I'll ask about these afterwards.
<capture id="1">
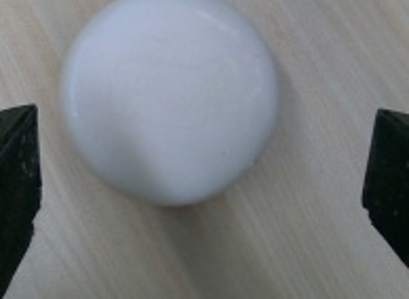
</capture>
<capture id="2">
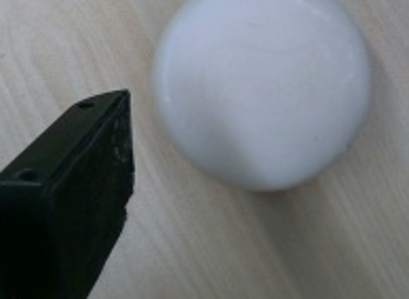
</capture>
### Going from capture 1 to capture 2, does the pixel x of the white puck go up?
Yes.

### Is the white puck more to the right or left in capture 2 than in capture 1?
Right.

